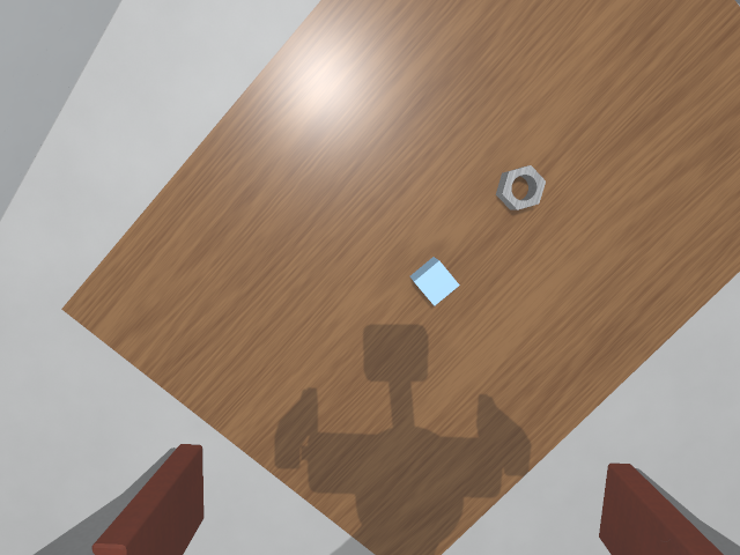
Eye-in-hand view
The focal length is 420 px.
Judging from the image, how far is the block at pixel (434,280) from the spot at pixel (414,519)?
20 centimetres

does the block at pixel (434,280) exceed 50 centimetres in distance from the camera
No

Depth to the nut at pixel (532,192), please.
28 centimetres

